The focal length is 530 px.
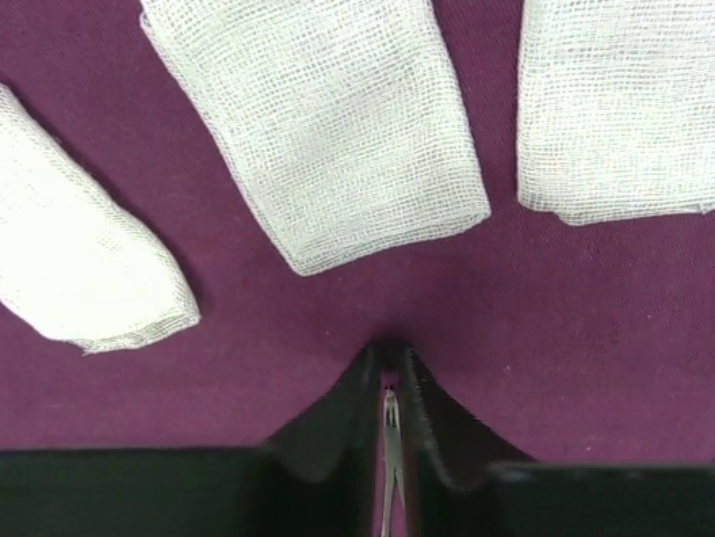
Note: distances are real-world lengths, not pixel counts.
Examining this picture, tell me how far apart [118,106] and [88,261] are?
4.3cm

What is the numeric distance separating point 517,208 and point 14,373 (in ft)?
0.50

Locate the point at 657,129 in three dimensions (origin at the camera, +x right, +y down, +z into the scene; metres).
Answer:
(0.059, -0.027, 0.102)

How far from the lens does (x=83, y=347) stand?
15.5cm

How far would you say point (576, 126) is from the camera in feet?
0.34

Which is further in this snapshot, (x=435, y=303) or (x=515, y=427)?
(x=515, y=427)

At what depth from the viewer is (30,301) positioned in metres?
0.15

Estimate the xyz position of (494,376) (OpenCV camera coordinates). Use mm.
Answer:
(38, 30, 146)

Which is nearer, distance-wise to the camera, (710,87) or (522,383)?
(710,87)

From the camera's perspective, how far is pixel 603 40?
9.4cm

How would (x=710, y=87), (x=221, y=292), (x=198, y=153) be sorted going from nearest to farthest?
(x=710, y=87) < (x=198, y=153) < (x=221, y=292)

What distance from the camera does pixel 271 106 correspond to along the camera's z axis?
108 millimetres

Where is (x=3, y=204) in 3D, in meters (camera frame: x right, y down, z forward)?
(-0.082, -0.015, 0.130)

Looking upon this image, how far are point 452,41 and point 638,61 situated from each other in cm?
3.4

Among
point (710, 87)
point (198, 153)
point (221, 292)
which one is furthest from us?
point (221, 292)

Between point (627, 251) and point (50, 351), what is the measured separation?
0.520 ft

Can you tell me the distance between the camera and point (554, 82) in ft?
0.33

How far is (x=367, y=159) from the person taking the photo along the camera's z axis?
0.11 meters

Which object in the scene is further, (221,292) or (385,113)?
(221,292)

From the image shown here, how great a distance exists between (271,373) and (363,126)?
0.258ft

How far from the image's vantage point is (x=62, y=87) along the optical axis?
0.11m

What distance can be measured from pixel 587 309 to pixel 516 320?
1.8 centimetres

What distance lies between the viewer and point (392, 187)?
0.380 feet
